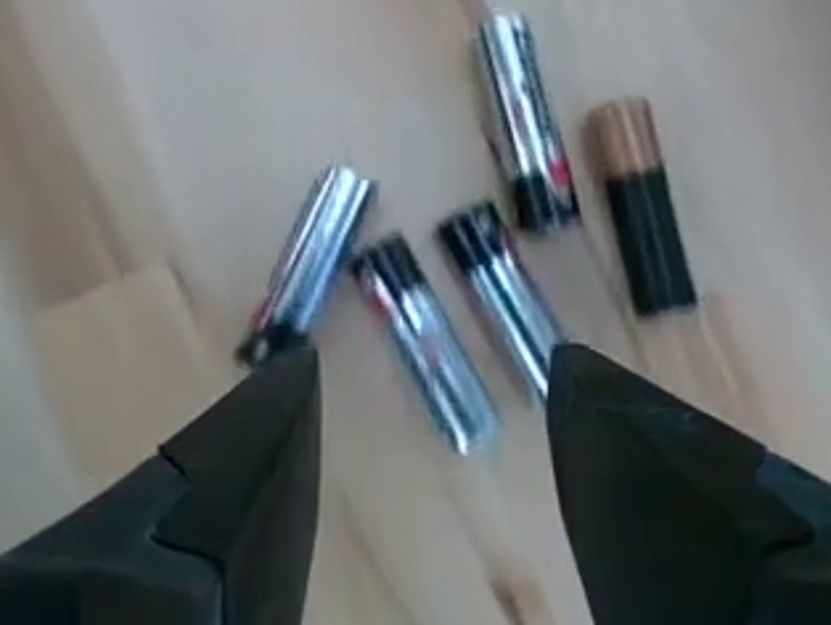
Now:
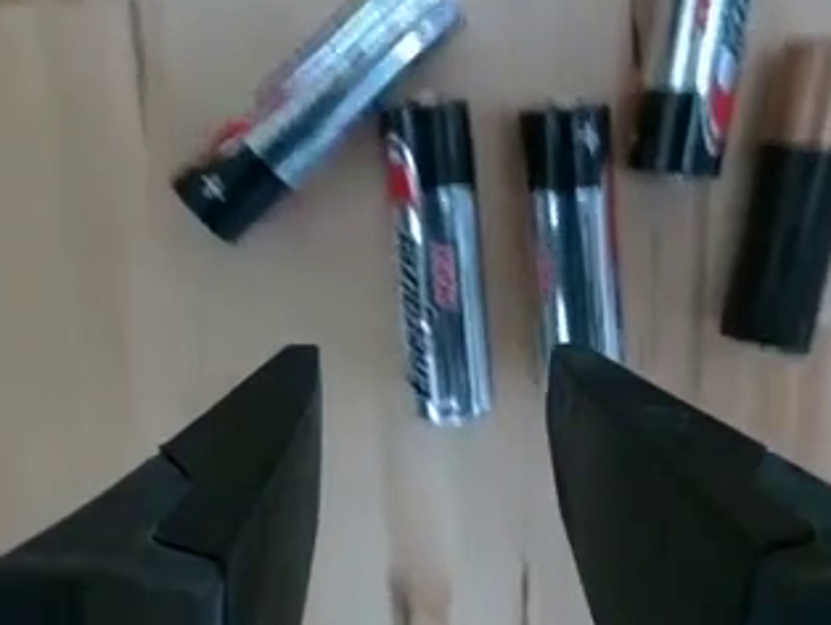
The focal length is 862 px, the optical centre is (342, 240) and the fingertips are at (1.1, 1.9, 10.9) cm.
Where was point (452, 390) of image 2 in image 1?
[471, 427]
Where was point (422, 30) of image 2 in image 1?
[354, 202]
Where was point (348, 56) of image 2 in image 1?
[316, 237]
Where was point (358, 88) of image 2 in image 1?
[328, 254]
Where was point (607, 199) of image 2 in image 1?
[513, 257]
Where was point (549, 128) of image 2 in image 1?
[457, 229]
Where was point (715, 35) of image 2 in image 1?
[536, 132]
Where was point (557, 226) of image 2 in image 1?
[491, 288]
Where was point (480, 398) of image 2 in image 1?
[489, 423]
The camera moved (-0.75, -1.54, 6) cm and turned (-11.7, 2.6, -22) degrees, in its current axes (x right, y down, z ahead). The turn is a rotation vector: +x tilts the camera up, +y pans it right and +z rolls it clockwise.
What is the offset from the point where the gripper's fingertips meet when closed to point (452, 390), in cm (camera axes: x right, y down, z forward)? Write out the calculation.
Match in image 1: (471, 427)
Lens distortion: small
Without the rotation = (471, 427) rotated by (11.7, -2.6, 22) degrees = (385, 278)
Shift in y = 278 − 390 = -112 px
Pixels from centre = 278 − 240 = 38 px
Depth = (focal length × move down − pixels from centre × move ahead) / shift = (862 × (-1.54) − 38 × 6) / (-112) = (-1327.48 − 228) / (-112) = -1555.48 / (-112) = 13.9 cm
Right of the camera = (x − centre x) × depth / focal length = (452 − 342) × 13.9 / 862 = 1.8 cm
Down from the camera = (y − centre y) × depth / focal length = (390 − 240) × 13.9 / 862 = 2.4 cm
From the fingertips = (right, down, depth) − fingertips = (1.8, 2.4, 13.9) − (1.1, 1.9, 10.9) = (0.7, 0.5, 3.0) cm
Would the fingertips close on that exact spot? no
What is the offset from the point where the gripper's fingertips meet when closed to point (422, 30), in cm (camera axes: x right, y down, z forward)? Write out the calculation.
Match in image 1: (354, 202)
Lens distortion: small
Without the rotation = (354, 202) rotated by (11.7, -2.6, 22) degrees = (363, 26)
Shift in x = 363 − 422 = -59 px
Pixels from centre = 363 − 342 = 21 px
Depth = (focal length × move right − pixels from centre × move ahead) / shift = (862 × (-0.75) − 21 × 6) / (-59) = (-646.5 − 126) / (-59) = -772.5 / (-59) = 13.1 cm
Right of the camera = (x − centre x) × depth / focal length = (422 − 342) × 13.1 / 862 = 1.2 cm
Down from the camera = (y − centre y) × depth / focal length = (30 − 240) × 13.1 / 862 = -3.2 cm
From the fingertips = (right, down, depth) − fingertips = (1.2, -3.2, 13.1) − (1.1, 1.9, 10.9) = (0.1, -5.1, 2.2) cm
Would the fingertips close on that exact spot? no
